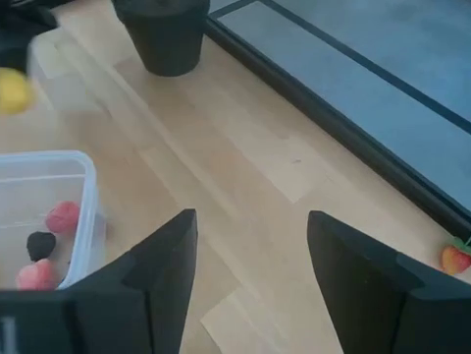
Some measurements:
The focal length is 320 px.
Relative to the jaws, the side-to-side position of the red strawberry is 20.0 cm to the right.
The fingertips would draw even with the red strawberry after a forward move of 15.0 cm.
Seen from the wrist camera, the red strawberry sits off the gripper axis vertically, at 11.3 cm down.
